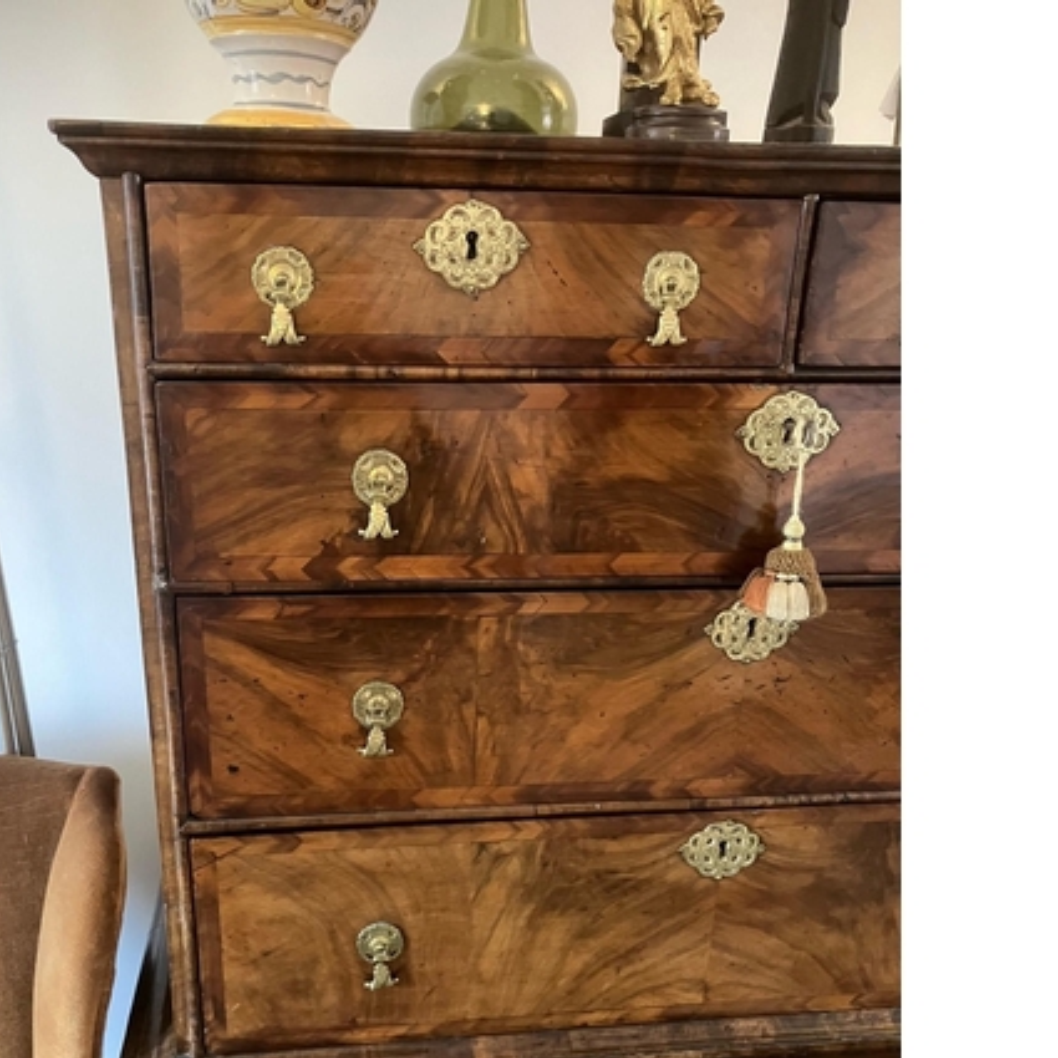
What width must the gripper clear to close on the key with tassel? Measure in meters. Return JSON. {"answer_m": 0.05}
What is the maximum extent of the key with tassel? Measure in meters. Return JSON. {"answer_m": 0.16}
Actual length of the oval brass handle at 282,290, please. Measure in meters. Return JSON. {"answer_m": 0.08}
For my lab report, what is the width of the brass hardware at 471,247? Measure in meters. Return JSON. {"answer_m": 0.09}
